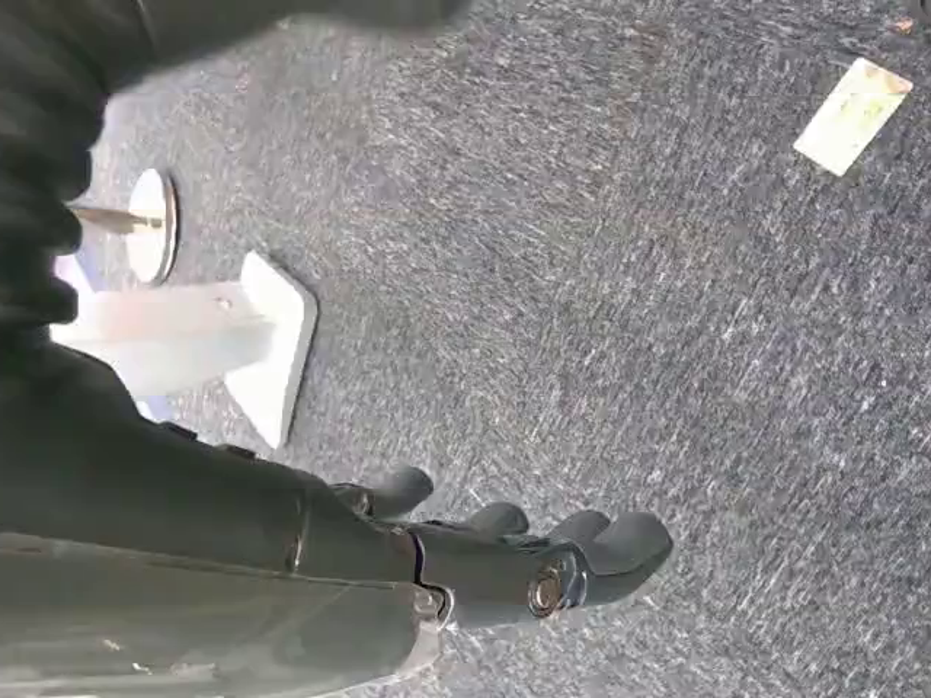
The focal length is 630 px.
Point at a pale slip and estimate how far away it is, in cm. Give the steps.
Location: (854, 117)
Endpoints: (827, 96), (877, 134)
Span in pixels = sqrt((877 - 827)^2 + (134 - 96)^2) = 63 px
True span: about 5.6 cm
Depth = focal length * true span / span in pixels = 630 * 5.6 / 63 = 56.0 cm
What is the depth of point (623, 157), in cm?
70.3
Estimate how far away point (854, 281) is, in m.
0.555
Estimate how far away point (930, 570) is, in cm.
52.4
